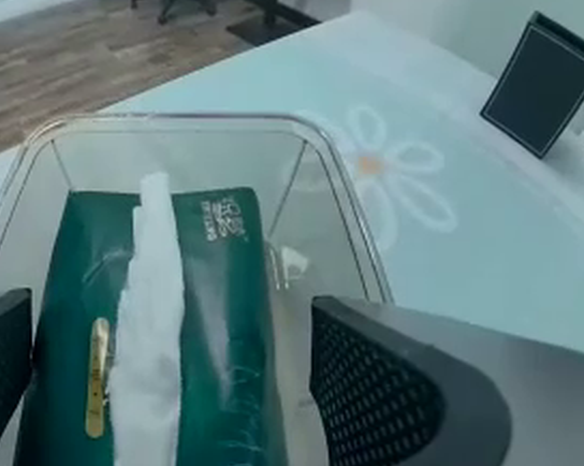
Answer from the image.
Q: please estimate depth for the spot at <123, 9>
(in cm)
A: 183.1 cm from the camera.
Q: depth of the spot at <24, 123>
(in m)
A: Close to 1.097 m.
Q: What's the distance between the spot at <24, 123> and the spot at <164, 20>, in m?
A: Straight line: 1.332 m.
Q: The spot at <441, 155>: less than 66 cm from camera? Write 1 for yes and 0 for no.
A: 1
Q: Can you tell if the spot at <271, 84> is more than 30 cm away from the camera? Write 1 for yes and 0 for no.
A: 1
